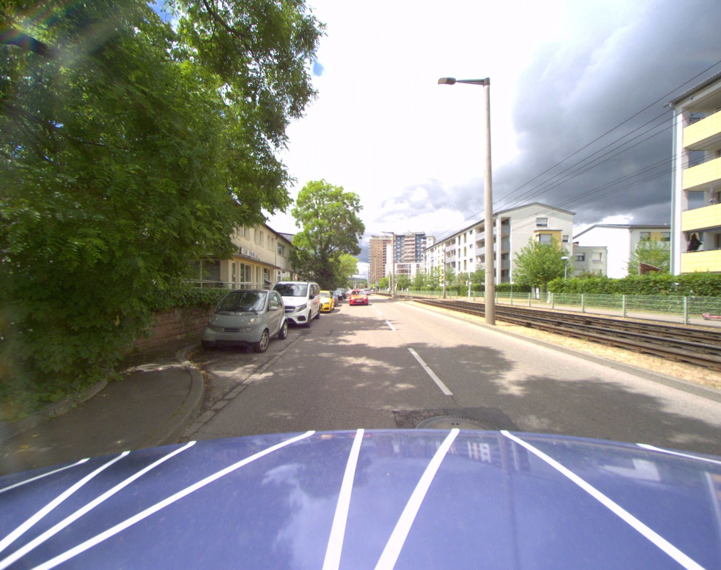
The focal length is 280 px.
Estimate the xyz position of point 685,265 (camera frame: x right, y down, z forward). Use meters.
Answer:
(21.19, -1.26, 18.27)

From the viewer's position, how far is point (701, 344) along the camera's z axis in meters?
8.06

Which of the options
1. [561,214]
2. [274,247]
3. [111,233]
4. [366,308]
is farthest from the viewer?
[561,214]

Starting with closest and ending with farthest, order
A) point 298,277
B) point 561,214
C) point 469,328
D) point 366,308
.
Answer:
1. point 469,328
2. point 366,308
3. point 298,277
4. point 561,214

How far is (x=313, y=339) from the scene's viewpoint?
9.38 m

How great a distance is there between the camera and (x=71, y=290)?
3044 millimetres

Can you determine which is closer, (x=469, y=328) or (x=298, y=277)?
(x=469, y=328)

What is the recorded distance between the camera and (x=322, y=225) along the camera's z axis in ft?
94.3

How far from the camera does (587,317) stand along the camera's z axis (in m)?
15.6

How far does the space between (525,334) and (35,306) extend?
11.8 metres

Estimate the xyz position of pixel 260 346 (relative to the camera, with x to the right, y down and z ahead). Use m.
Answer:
(-2.37, 1.46, 6.63)

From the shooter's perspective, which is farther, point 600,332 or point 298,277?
point 298,277

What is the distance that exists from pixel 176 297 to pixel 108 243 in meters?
1.49

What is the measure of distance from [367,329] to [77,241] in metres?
9.40

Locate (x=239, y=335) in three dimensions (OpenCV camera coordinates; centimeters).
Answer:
(-281, 117, 652)

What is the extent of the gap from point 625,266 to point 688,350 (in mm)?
48108

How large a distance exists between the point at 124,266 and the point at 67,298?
91 centimetres

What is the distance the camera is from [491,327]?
35.3ft

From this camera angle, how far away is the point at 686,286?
50.2 ft

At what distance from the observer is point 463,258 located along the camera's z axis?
59436mm

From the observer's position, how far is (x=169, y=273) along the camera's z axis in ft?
11.3

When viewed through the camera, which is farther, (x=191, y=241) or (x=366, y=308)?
(x=366, y=308)

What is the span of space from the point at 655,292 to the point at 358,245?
2509 centimetres
